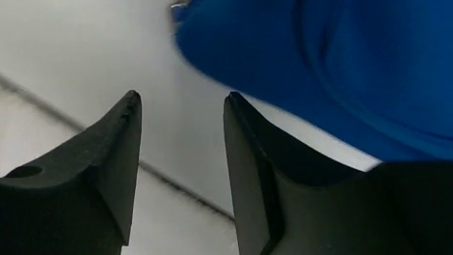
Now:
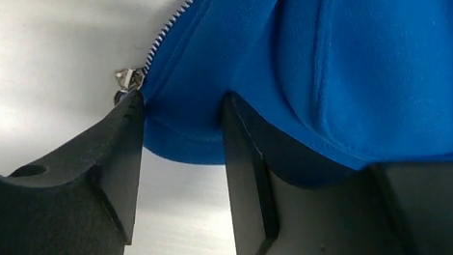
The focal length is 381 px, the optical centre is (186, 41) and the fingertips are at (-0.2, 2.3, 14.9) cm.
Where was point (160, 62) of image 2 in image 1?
out of view
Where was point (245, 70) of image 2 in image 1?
[270, 5]
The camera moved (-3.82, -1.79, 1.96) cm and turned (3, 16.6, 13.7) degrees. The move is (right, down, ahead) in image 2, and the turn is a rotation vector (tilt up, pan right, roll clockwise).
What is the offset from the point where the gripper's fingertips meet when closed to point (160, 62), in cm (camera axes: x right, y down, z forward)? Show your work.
Match in image 1: out of view, so can't triangulate
Depth by eye ≈ 15.1 cm
Right of the camera = (x - centre x) × depth / focal length = (160 - 186) × 15.1 / 381 = -1.0 cm
Down from the camera = (y - centre y) × depth / focal length = (62 - 41) × 15.1 / 381 = 0.8 cm
From the fingertips = (right, down, depth) - fingertips = (-1.0, 0.8, 15.1) - (-0.2, 2.3, 14.9) = (-0.8, -1.5, 0.2) cm
Between the fingers? maybe
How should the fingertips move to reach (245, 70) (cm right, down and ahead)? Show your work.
Match in image 1: (270, 5)
Lens distortion: small
With the camera's turn undone = (270, 5) rotated by (-3, -16.6, -13.7) degrees = (151, 20)
Disparity in x = 151 - 245 = -94 px
Pixels from centre = 151 - 186 = -35 px
Depth = (focal length × move right - pixels from centre × move ahead) / disparity = (381 × (-3.82) - (-35) × 1.96) / (-94) = (-1455.42 - (-68.6)) / (-94) = -1386.82 / (-94) = 14.8 cm
Right of the camera = (x - centre x) × depth / focal length = (245 - 186) × 14.8 / 381 = 2.3 cm
Down from the camera = (y - centre y) × depth / focal length = (70 - 41) × 14.8 / 381 = 1.1 cm
From the fingertips = (right, down, depth) - fingertips = (2.3, 1.1, 14.8) - (-0.2, 2.3, 14.9) = (2.5, -1.2, -0.1) cm
Between the fingers? maybe
